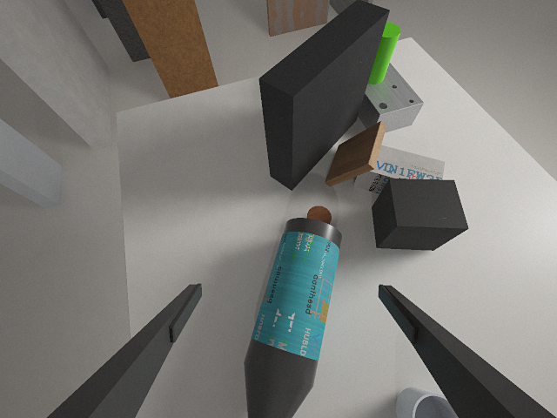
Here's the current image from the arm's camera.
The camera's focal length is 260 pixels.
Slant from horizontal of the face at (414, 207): 0 deg
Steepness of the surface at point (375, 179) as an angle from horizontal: 90 deg
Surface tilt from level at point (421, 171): 0 deg
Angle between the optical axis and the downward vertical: 27 deg
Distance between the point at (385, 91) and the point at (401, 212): 199 mm
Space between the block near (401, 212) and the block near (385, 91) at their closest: 113 mm
